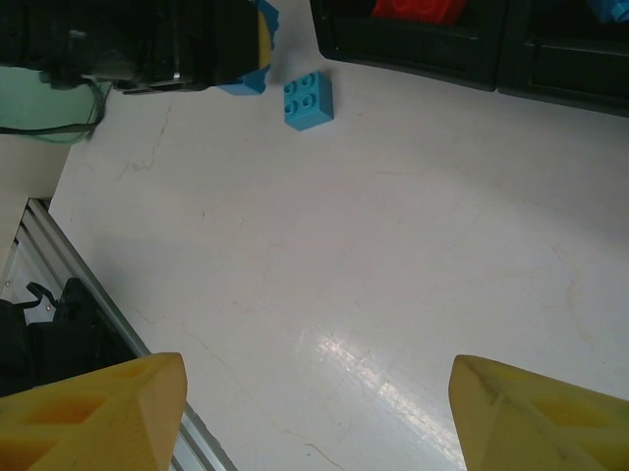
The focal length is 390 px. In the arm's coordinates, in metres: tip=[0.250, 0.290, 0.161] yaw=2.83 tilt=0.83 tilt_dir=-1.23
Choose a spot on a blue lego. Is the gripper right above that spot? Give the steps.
Blue lego: at (252, 83)
Where the gripper would land: (463, 332)
Error right in the image ~ -0.132 m
Error up in the image ~ 0.175 m
Image right, in the arm's axes = (cos(yaw), sin(yaw)) = (cos(2.83), sin(2.83)) = (-0.952, 0.307)
Image up, in the arm's axes = (-sin(yaw), cos(yaw)) = (-0.307, -0.952)
Move = error right * image right + error up * image up = -0.132 * (-0.952, 0.307) + 0.175 * (-0.307, -0.952) = (0.072, -0.207) m
Goal = tip + move = (0.250, 0.290) + (0.072, -0.207) = (0.322, 0.083) m
Distance to move = sqrt(0.072**2 + (-0.207)**2) = 0.219 m
Lined up (within 0.02 m)? 0.219 >= 0.02, so no
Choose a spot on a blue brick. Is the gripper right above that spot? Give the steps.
Blue brick: at (309, 100)
Where the gripper would land: (463, 332)
Error right in the image ~ -0.093 m
Error up in the image ~ 0.157 m
Image right, in the arm's axes = (cos(yaw), sin(yaw)) = (cos(2.83), sin(2.83)) = (-0.952, 0.307)
Image up, in the arm's axes = (-sin(yaw), cos(yaw)) = (-0.307, -0.952)
Move = error right * image right + error up * image up = -0.093 * (-0.952, 0.307) + 0.157 * (-0.307, -0.952) = (0.040, -0.178) m
Goal = tip + move = (0.250, 0.290) + (0.040, -0.178) = (0.290, 0.112) m
Distance to move = sqrt(0.040**2 + (-0.178)**2) = 0.182 m
Lined up (within 0.02 m)? 0.182 >= 0.02, so no
